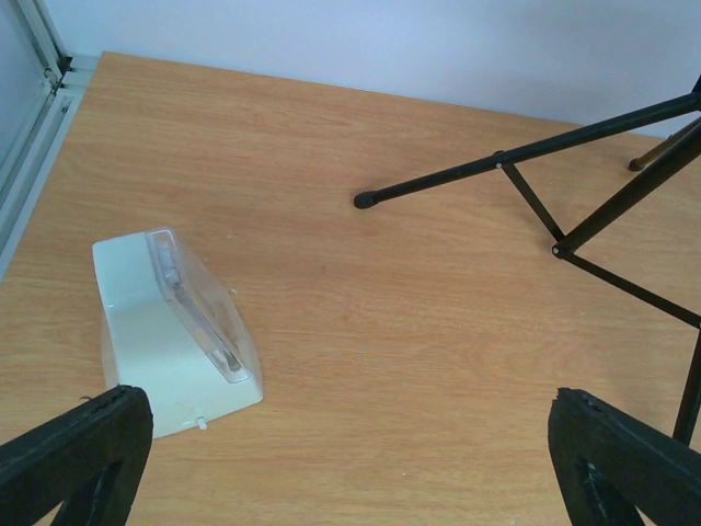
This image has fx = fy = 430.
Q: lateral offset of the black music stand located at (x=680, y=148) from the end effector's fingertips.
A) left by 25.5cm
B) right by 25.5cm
B

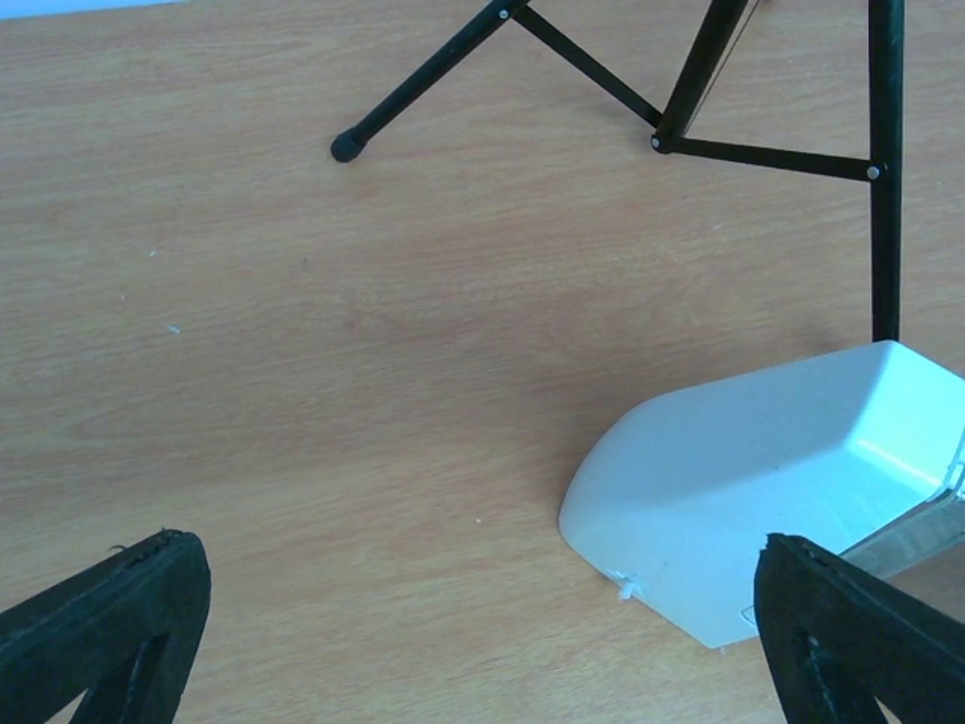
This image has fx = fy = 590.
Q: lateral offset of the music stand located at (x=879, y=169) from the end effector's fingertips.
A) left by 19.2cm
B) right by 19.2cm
B

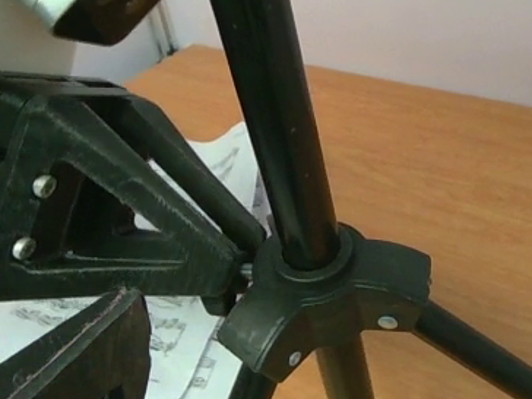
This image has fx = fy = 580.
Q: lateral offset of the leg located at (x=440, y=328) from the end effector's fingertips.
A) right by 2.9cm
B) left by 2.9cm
A

